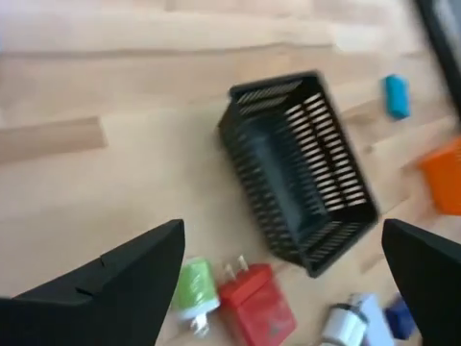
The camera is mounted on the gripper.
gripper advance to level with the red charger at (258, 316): 8 cm
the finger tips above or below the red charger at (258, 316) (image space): above
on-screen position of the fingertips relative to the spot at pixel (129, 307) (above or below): above
